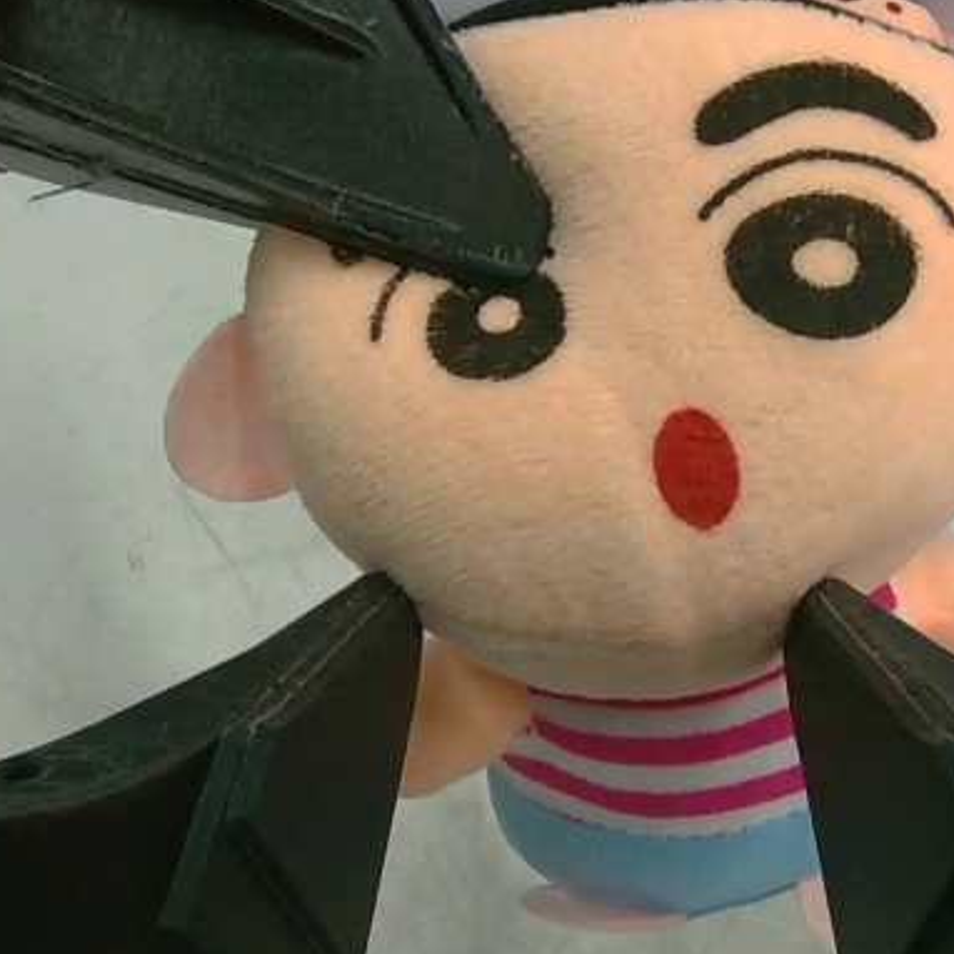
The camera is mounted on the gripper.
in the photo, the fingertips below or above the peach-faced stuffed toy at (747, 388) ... Below.
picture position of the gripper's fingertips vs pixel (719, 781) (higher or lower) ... Higher.
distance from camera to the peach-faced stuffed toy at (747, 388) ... 116 mm.
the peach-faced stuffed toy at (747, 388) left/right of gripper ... Right.
